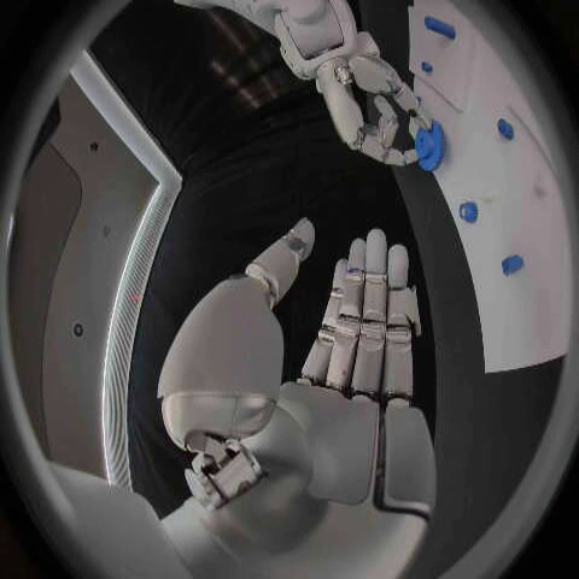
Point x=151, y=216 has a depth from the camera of 1047 millimetres.
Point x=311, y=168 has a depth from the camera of 815 millimetres.
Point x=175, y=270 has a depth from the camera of 928 millimetres.
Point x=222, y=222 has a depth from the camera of 908 millimetres.
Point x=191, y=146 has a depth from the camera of 1070 millimetres.
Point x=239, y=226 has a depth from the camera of 852 millimetres.
